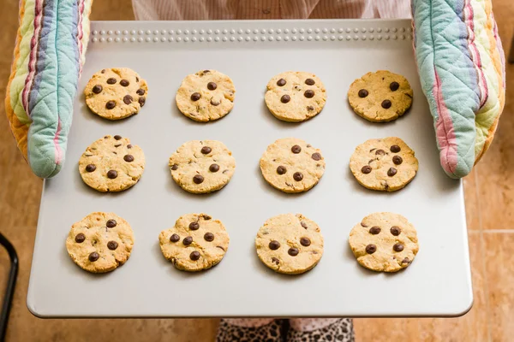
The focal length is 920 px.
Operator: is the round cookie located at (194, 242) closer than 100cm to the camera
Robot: Yes
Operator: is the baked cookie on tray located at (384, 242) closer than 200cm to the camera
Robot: Yes
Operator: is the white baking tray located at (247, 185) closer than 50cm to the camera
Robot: No
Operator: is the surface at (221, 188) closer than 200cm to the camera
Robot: Yes
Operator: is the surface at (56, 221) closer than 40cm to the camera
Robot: No
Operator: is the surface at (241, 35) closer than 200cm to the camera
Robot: Yes
